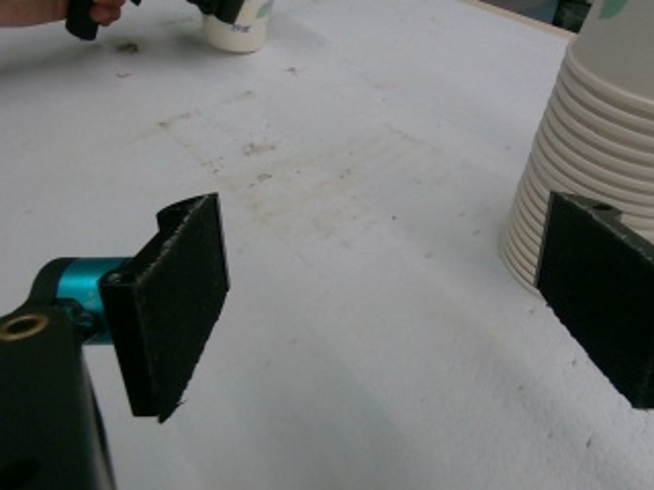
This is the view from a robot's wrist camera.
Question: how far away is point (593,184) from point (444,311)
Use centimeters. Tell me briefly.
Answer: About 7.9 centimeters, straight-line.

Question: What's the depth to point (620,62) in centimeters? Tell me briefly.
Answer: The depth is 13.4 centimeters.

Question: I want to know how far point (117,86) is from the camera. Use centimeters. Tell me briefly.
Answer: Its depth is about 35.1 centimeters.

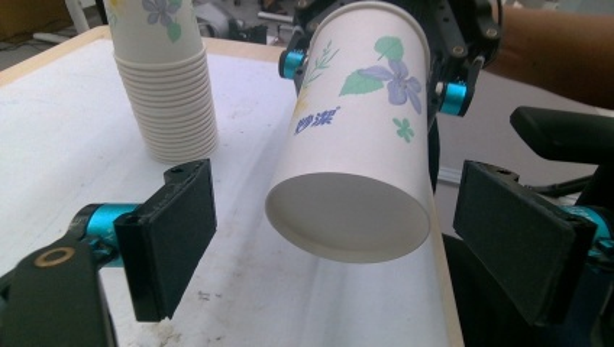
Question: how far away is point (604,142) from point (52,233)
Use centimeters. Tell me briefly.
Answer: About 50.2 centimeters, straight-line.

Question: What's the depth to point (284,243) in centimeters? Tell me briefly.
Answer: The depth is 24.9 centimeters.

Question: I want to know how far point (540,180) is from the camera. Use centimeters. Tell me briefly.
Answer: Its depth is about 105.7 centimeters.

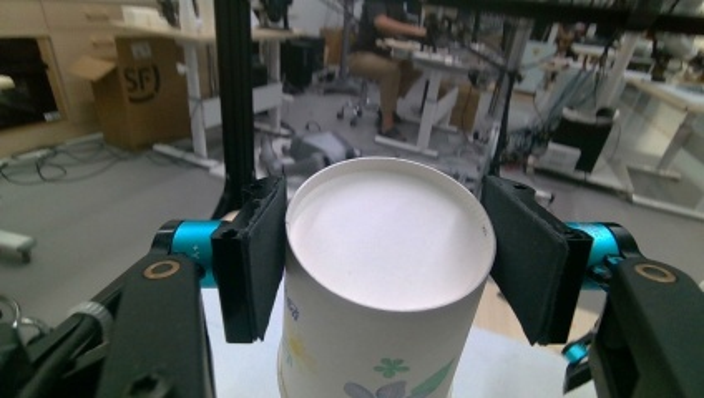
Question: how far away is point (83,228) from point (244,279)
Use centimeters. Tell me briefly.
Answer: About 179.0 centimeters, straight-line.

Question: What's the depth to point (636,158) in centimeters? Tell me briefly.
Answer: The depth is 287.9 centimeters.

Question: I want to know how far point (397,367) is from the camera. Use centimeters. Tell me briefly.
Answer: Its depth is about 8.6 centimeters.

